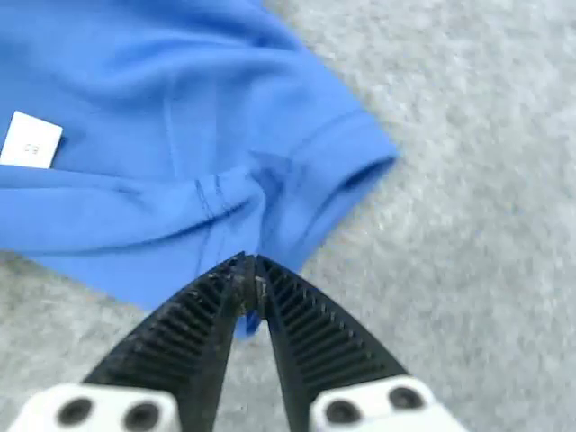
Distance from camera: which is greater, the point at (213, 226) or the point at (540, 326)? Reply in plain English.
Answer: Of the point at (213, 226) and the point at (540, 326), the camera is farther from the point at (540, 326).
What distance is there between the point at (213, 226) and the point at (334, 418)? Answer in meters. Round it. Reply in plain English.
Answer: The distance from the point at (213, 226) to the point at (334, 418) is 0.10 m.
What depth would a depth sensor at the camera report for the point at (40, 364)? Answer in meters. Round it. Reply in plain English.
Answer: In this image, the depth of the point at (40, 364) is roughly 0.18 m.
What is the direct line distance between the point at (264, 156) and the point at (540, 326)? Answer in meters. Round it. Reply in plain English.
Answer: The segment joining the point at (264, 156) and the point at (540, 326) has a length of 0.16 m.
Could you figure out which of the point at (264, 156) and the point at (509, 155) is farther away? Reply in plain English.
Answer: Depth comparison of the point at (264, 156) and the point at (509, 155): the farther is the point at (509, 155).
depth from camera for the point at (382, 64)
Answer in meters. Round it. Reply in plain English.
Answer: The distance between the lens and the point at (382, 64) is 0.17 m.
How far back from the lens is the point at (334, 418)? Answer in meters. Round it. Reply in plain English.
Answer: Measured from the camera, the point at (334, 418) is 0.07 m away.
